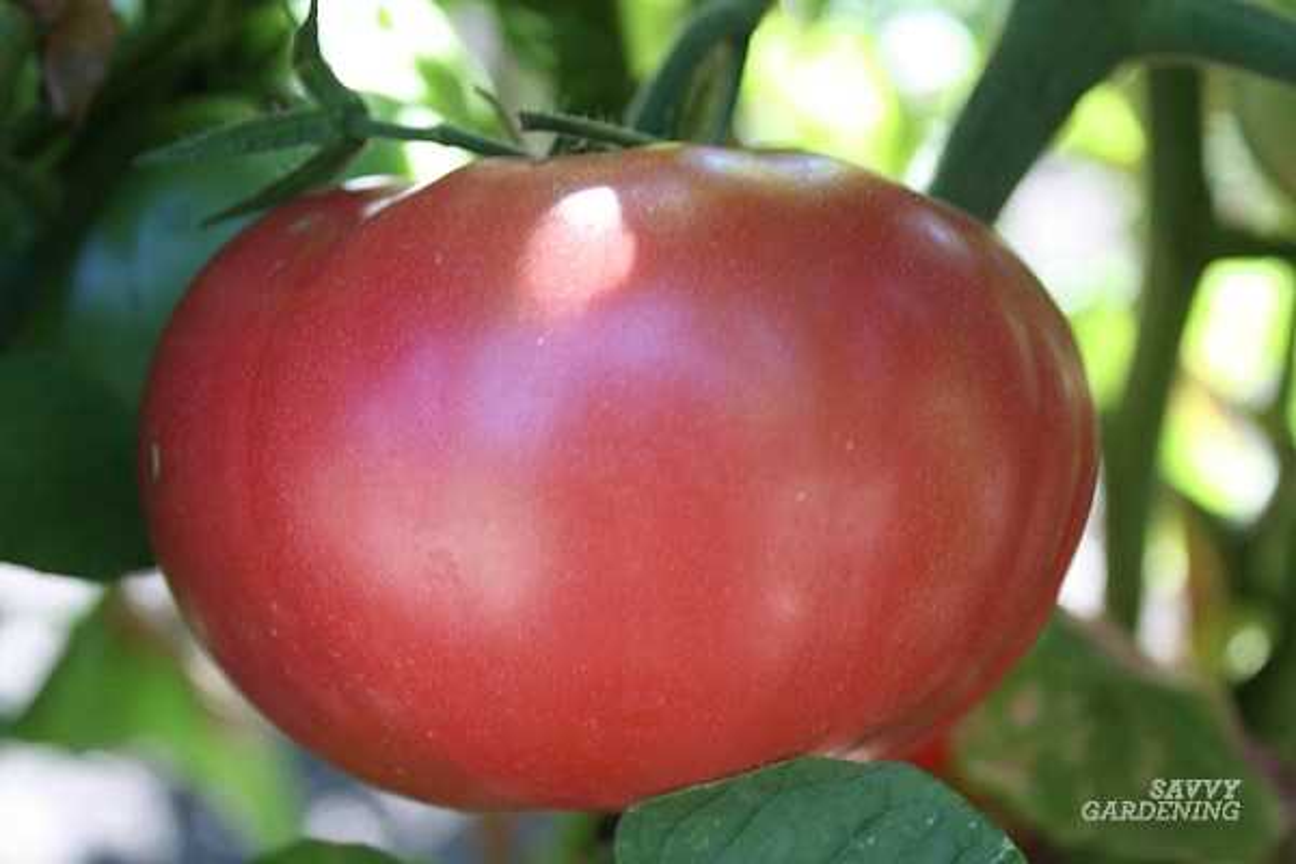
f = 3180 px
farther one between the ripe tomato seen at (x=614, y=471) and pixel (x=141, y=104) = Pixel (x=141, y=104)
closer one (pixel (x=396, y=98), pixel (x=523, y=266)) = Pixel (x=523, y=266)
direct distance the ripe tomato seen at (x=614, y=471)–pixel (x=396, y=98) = 4 inches
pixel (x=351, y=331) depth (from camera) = 14 inches
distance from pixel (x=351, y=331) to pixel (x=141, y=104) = 4 inches
